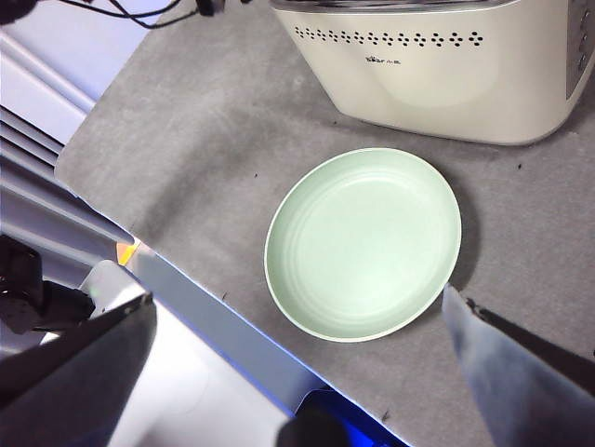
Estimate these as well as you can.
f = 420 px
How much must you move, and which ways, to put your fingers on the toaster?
right by 12.4 cm, up by 6.5 cm, forward by 21.0 cm
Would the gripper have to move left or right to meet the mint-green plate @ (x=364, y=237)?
right
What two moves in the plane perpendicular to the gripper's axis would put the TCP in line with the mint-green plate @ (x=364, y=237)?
right by 6.0 cm, down by 9.1 cm
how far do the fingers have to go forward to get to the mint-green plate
around 26.6 cm
